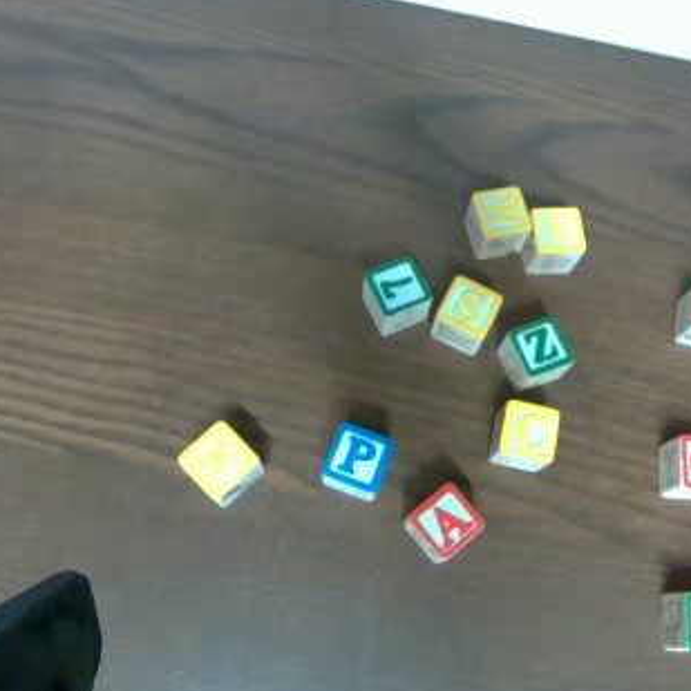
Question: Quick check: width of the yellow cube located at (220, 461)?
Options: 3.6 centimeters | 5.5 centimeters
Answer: 3.6 centimeters

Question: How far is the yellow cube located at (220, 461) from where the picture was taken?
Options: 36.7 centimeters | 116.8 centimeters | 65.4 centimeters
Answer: 36.7 centimeters

